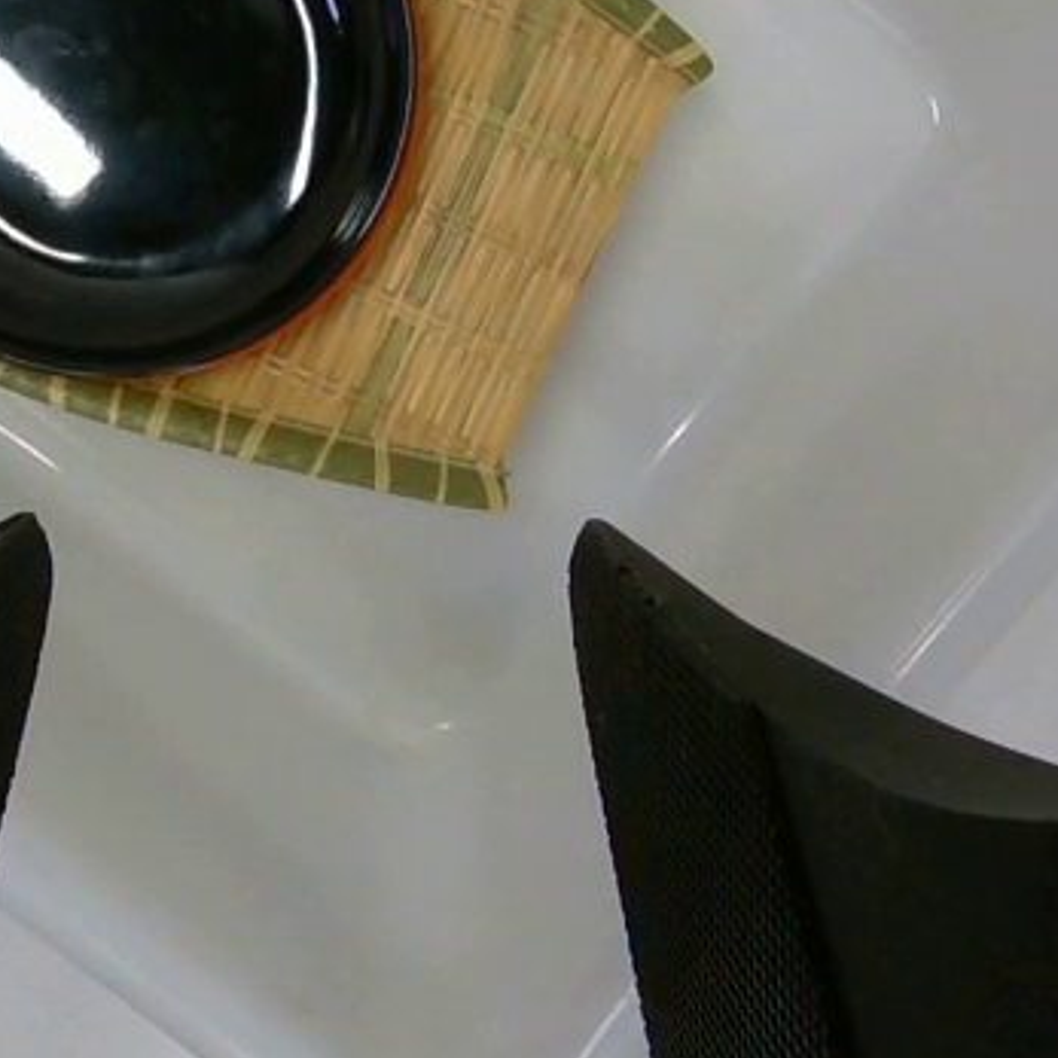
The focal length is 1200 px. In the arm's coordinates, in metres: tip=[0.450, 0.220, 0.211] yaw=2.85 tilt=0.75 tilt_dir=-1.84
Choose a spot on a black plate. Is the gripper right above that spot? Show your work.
Black plate: at (99, 25)
Spot straight below the gripper: (344, 391)
Error right in the image ≈ -0.061 m
Error up in the image ≈ 0.090 m
Image right, in the arm's axes = (cos(yaw), sin(yaw)) = (cos(2.85), sin(2.85)) = (-0.958, 0.287)
Image up, in the arm's axes = (-sin(yaw), cos(yaw)) = (-0.287, -0.958)
Move = error right × image right + error up × image up = -0.061 × (-0.958, 0.287) + 0.090 × (-0.287, -0.958) = (0.033, -0.104) m
Goal = tip + move = (0.450, 0.220) + (0.033, -0.104) = (0.483, 0.116) m
Length of the move = √(0.033² + (-0.104)²) = 0.109 m
Lined up (within 0.02 m)? 0.109 ≥ 0.02, so no
